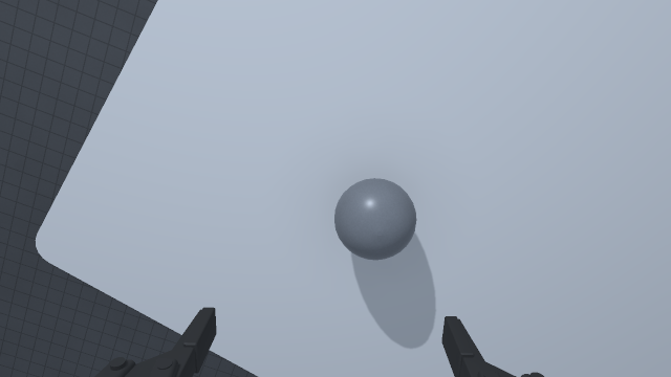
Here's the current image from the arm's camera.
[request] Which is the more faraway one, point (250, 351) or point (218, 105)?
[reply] Point (250, 351) is further.
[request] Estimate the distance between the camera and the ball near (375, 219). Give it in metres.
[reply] It's roughly 0.182 m from the lens.
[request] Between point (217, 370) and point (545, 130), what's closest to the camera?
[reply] Point (545, 130) is closer.
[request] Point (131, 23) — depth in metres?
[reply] It's 0.198 m away.
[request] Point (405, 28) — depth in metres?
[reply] Approximately 0.198 m.
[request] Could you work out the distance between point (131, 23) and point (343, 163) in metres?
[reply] I'd say 0.122 m.
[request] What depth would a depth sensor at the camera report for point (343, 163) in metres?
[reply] That's 0.215 m.
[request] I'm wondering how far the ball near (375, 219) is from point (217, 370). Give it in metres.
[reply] Best guess: 0.146 m.
